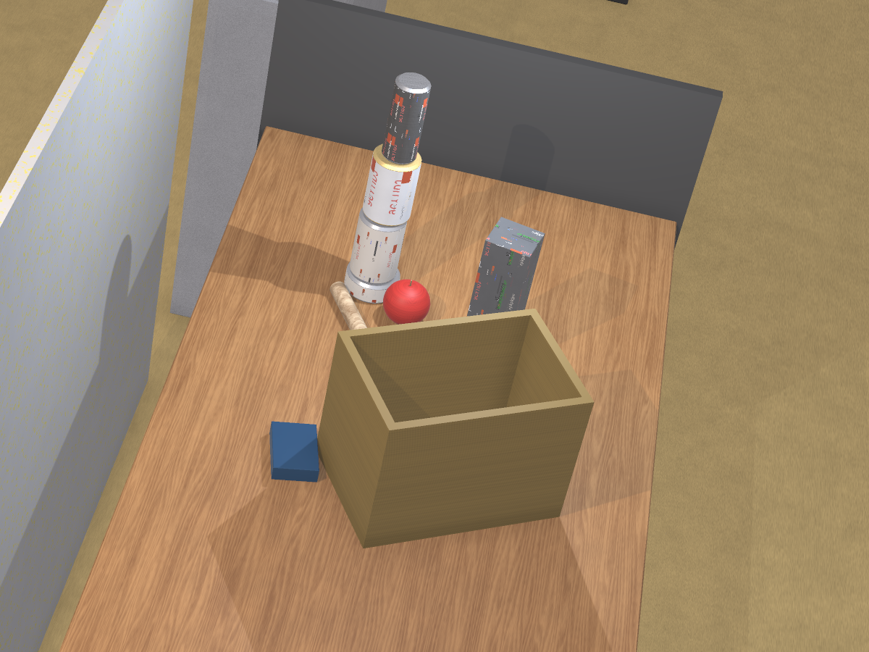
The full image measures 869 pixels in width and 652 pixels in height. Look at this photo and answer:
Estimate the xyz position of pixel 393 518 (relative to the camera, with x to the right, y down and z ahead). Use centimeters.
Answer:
(-5.5, 26.0, 278.2)

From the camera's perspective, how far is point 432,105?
3.462 metres

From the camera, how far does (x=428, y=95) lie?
3004mm

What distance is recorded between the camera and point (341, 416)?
2.822 meters

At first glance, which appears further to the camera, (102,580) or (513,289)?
(513,289)

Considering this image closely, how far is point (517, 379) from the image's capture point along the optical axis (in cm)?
296.6

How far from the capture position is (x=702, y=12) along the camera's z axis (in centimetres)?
545.7

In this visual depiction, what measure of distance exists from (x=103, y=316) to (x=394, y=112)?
24.05 inches

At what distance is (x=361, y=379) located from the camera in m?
2.735

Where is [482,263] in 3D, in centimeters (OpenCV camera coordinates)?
(7.1, -9.2, 303.7)

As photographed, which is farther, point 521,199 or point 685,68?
point 685,68

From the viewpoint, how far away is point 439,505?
2.800 meters

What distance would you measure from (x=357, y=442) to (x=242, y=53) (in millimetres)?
1174

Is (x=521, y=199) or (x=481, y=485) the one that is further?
(x=521, y=199)

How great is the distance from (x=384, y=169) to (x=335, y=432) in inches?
17.38

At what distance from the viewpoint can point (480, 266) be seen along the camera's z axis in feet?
9.977

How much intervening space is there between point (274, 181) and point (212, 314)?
1.222ft

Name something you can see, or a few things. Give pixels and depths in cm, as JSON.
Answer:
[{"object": "box", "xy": [294, 451], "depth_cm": 288.9}]
